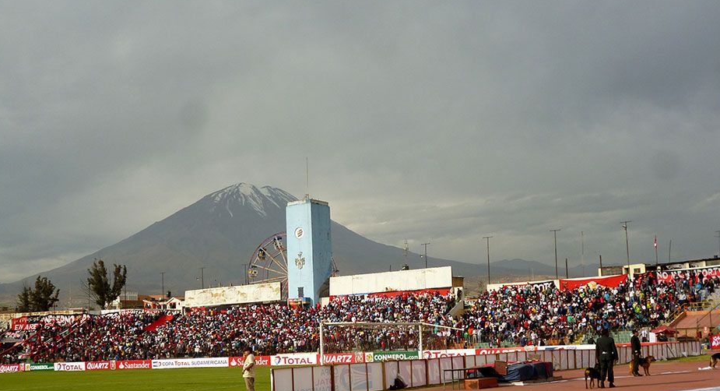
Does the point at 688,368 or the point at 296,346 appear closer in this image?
the point at 688,368

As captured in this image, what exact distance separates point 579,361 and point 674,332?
13044 millimetres

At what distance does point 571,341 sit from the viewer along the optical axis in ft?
171

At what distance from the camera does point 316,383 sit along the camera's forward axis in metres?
28.7

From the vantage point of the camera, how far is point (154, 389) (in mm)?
41650

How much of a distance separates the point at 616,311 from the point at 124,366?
143 ft

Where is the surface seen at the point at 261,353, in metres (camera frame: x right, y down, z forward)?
(-8.31, 13.26, 68.45)

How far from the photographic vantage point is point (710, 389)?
77.3ft

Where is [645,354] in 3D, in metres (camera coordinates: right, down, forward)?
(14.87, 8.29, 42.06)

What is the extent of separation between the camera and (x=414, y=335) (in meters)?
60.3

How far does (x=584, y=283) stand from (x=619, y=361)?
82.7 ft

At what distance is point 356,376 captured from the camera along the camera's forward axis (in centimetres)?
3018

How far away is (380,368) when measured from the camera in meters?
31.0

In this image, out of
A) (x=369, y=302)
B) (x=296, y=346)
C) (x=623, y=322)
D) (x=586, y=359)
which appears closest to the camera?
(x=586, y=359)

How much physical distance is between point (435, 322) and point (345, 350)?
907cm

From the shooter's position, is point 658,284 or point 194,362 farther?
point 194,362

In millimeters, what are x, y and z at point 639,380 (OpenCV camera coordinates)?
(10080, 6670, 29161)

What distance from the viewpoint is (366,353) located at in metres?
58.5

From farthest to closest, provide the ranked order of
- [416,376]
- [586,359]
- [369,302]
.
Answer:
[369,302]
[586,359]
[416,376]

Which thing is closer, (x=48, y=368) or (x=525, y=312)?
(x=525, y=312)

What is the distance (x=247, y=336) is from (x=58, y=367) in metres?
18.9

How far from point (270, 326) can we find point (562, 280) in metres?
27.2

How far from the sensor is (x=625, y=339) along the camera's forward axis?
48.1 metres
